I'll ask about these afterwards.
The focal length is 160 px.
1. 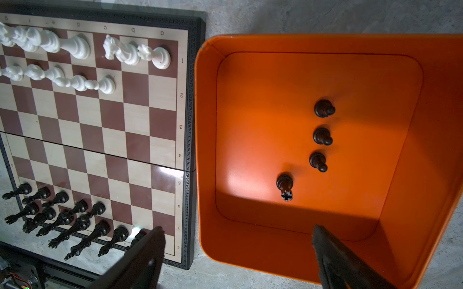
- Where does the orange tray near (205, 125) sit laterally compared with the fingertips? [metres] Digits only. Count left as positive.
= 0.027
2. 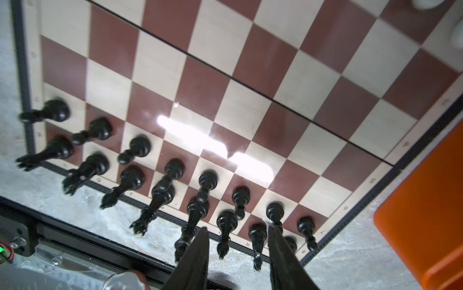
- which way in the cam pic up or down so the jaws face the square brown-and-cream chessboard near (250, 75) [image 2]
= up
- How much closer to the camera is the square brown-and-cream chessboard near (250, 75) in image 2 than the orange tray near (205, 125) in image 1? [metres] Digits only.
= 0.036
